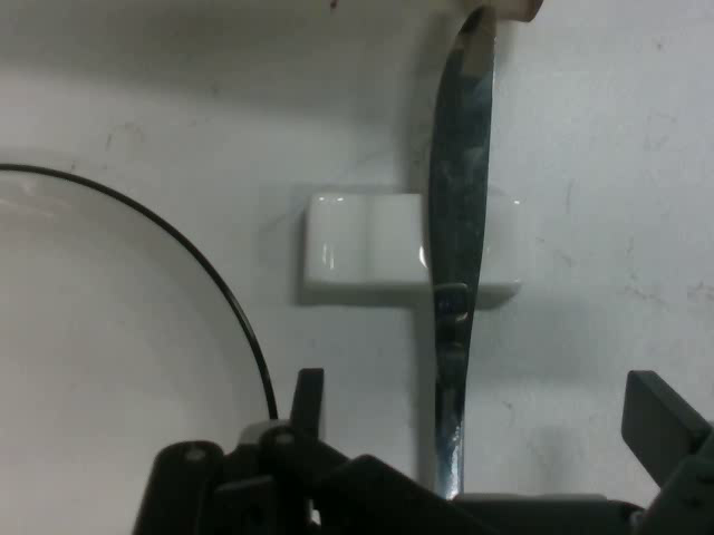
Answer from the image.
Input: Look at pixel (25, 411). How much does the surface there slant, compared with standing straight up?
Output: 89°
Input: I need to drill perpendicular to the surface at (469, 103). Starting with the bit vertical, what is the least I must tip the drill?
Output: 4°
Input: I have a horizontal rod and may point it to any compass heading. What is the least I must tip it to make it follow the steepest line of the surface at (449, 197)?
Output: 18°
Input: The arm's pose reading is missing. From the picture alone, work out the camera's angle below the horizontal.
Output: 80°
